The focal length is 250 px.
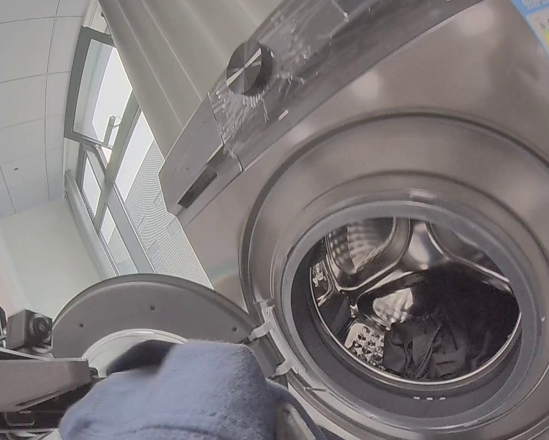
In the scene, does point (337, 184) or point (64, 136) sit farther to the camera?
point (64, 136)

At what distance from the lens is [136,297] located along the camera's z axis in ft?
1.08

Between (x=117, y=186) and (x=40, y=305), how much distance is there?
1.99m

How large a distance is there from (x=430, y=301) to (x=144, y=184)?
229.8cm

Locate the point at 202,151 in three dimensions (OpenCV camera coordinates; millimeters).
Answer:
(-100, -98, 344)

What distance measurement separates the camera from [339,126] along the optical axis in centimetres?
22.9

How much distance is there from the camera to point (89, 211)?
3.10 m

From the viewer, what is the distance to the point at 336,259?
63.8cm

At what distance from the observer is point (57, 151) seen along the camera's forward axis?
258.1 centimetres

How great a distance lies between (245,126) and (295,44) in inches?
4.08

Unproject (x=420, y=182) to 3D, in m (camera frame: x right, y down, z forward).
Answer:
(0.128, -0.037, 0.205)

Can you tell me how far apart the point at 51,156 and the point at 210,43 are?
3100 mm

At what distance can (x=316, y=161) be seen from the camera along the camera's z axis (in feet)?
0.85

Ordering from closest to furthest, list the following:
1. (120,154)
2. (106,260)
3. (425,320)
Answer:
1. (425,320)
2. (120,154)
3. (106,260)

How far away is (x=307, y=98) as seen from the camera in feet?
0.77

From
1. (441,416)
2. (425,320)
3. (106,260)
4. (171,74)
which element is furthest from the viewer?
(106,260)

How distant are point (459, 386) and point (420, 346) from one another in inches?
3.86

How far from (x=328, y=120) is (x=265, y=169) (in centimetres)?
9.5

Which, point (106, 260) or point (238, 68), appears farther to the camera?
point (106, 260)

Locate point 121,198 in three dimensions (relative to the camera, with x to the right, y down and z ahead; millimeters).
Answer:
(-1697, -292, 2532)

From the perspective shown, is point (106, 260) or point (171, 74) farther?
point (106, 260)

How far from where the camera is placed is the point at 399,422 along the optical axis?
0.26 meters

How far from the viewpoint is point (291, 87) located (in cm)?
23.8
